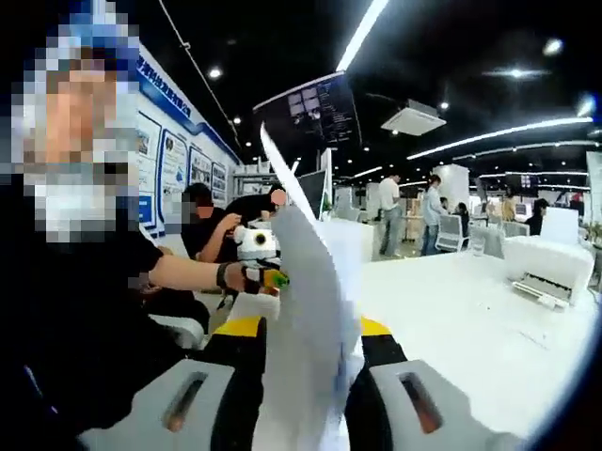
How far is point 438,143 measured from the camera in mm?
3647

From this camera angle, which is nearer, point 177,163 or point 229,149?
point 177,163

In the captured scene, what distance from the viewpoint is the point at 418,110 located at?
2.253m

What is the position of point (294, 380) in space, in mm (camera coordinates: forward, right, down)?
(207, -9, 202)

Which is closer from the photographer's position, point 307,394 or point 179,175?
point 307,394

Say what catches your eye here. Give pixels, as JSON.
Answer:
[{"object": "table", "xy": [461, 319]}, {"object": "printer", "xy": [550, 269]}]

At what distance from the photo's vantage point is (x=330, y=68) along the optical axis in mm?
2030

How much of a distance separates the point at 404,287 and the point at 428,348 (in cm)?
27.5

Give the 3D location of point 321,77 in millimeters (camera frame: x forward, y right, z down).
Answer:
(715, 90, -699)

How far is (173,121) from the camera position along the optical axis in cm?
177.2

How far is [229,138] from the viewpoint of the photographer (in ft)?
13.503

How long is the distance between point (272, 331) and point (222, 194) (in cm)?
419.0

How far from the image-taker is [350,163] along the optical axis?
531.8cm

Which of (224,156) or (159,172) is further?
(224,156)

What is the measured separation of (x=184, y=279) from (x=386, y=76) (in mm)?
3142

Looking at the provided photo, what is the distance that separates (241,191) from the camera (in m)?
5.327

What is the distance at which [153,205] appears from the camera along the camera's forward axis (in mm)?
1582

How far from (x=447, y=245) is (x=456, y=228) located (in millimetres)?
329
